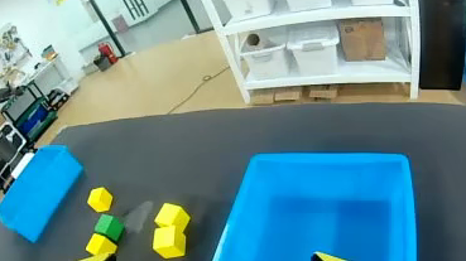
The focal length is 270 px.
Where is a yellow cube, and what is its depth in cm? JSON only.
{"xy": [168, 238], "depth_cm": 31.8}
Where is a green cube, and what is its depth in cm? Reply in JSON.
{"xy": [109, 226], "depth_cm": 37.4}
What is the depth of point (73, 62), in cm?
430.7
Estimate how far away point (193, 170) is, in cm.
43.1
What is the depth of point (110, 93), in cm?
301.4
